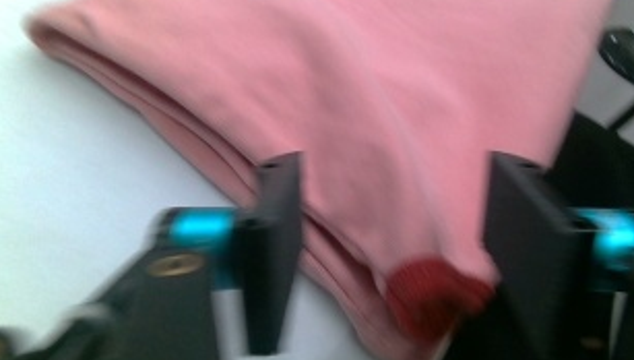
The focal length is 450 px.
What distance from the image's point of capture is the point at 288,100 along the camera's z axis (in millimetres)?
171

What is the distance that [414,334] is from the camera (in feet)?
0.380

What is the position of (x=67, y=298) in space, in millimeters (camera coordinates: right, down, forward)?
(-63, 30, 119)

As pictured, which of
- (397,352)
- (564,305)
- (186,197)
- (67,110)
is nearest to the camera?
(564,305)

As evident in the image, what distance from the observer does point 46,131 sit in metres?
0.151

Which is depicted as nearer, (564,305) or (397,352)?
(564,305)

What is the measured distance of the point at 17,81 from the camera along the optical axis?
6.38 inches

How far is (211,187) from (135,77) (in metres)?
0.056

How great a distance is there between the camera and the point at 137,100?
162 millimetres

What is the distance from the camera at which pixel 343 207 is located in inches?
5.53

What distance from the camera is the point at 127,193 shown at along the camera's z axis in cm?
14.0

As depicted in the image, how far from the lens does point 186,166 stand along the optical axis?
0.476 feet

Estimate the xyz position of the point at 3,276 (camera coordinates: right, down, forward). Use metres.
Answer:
(-0.079, 0.025, 0.120)

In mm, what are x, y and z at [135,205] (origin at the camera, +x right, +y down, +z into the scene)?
(-54, 8, 138)

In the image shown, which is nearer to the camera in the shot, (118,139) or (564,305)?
(564,305)

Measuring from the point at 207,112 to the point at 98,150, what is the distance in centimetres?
3.6

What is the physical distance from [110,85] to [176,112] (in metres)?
0.027

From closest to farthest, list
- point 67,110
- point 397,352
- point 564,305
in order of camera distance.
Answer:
point 564,305
point 397,352
point 67,110

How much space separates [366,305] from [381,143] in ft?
0.189

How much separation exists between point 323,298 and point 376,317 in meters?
0.016

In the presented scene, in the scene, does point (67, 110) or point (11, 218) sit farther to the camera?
point (67, 110)

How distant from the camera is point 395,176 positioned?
5.68 inches
